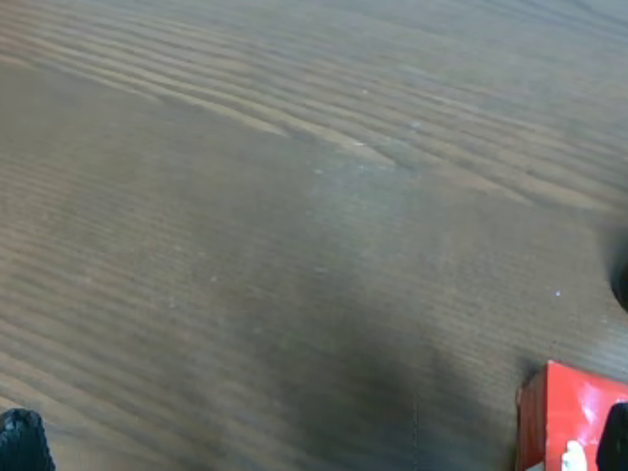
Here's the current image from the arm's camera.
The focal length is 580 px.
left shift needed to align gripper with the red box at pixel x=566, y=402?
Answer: No.
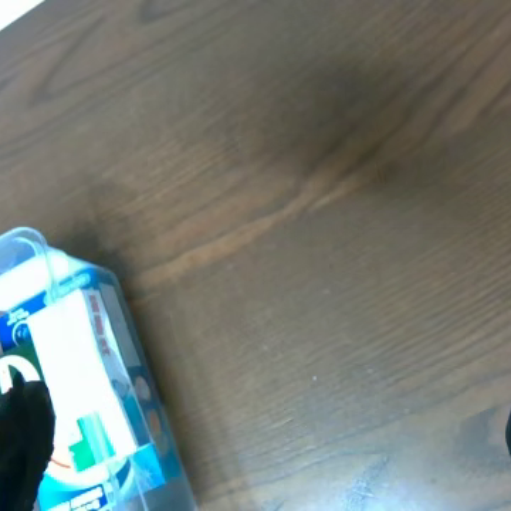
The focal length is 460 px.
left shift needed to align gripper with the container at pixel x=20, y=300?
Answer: Yes.
